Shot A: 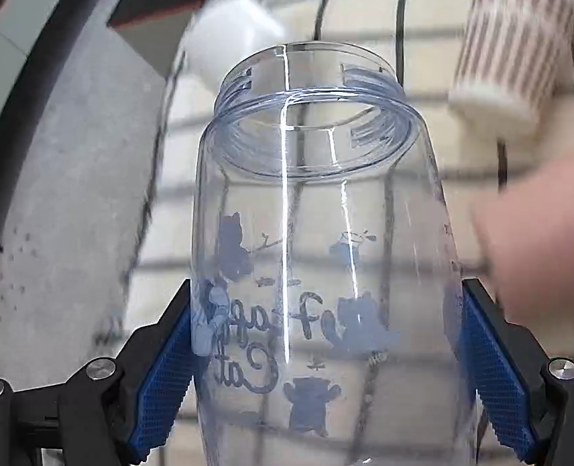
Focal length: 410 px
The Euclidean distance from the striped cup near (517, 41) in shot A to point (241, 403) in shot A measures 0.191 metres.
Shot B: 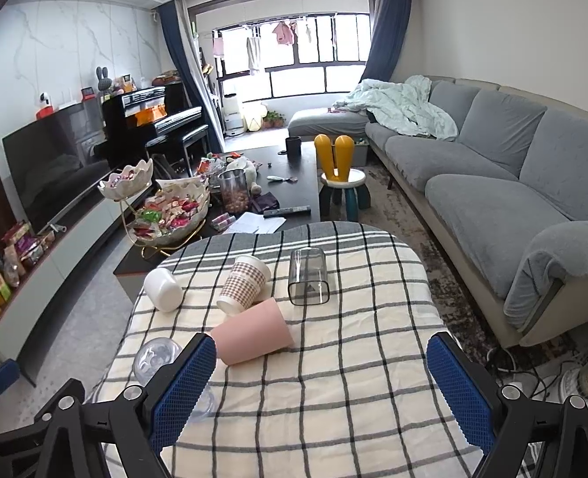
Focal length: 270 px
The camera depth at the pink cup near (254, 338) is 0.344 metres.
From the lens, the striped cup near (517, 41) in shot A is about 0.160 metres away.
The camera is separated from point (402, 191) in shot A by 0.094 metres.
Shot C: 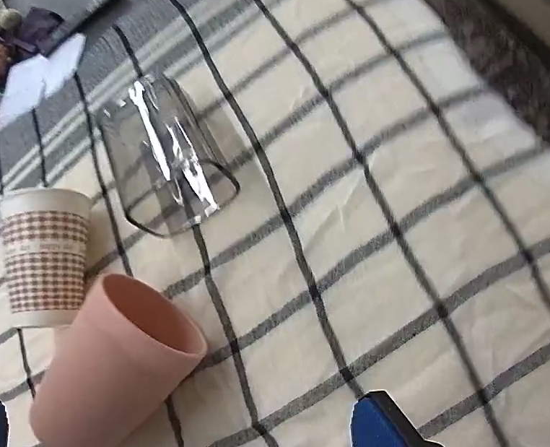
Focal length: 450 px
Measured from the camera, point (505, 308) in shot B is 0.542 metres away.
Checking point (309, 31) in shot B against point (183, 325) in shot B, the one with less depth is point (183, 325) in shot B.
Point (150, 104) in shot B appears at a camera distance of 2.332 metres.
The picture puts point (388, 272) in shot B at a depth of 0.483 metres.
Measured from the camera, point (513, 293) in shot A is 0.145 metres away.
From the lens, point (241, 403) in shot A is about 0.086 metres away.
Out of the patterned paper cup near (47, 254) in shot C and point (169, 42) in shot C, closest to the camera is the patterned paper cup near (47, 254) in shot C.
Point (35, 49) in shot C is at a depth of 0.607 metres.
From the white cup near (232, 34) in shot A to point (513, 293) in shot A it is 0.199 metres.
